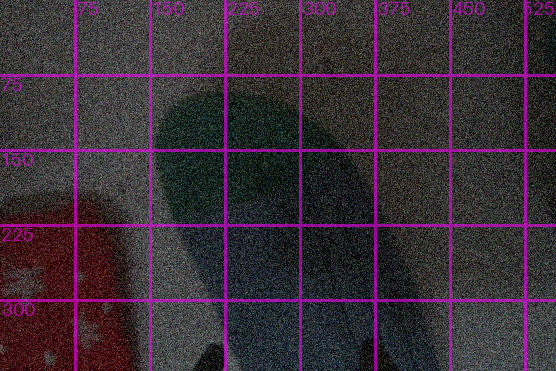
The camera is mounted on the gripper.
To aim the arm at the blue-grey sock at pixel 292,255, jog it 0.3 centimeters right and 1.4 centimeters up.
